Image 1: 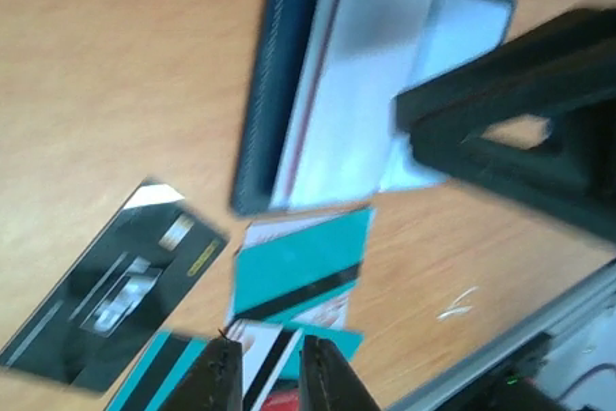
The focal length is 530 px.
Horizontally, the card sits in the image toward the left.
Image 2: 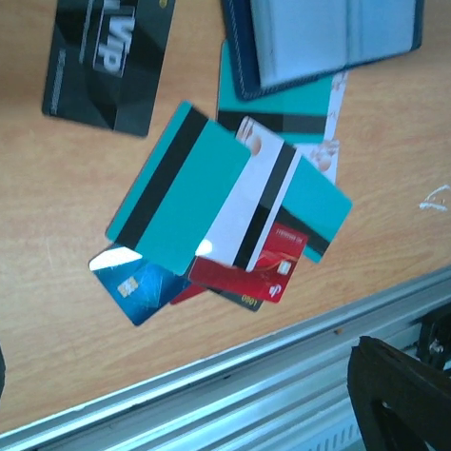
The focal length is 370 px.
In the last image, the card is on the left.
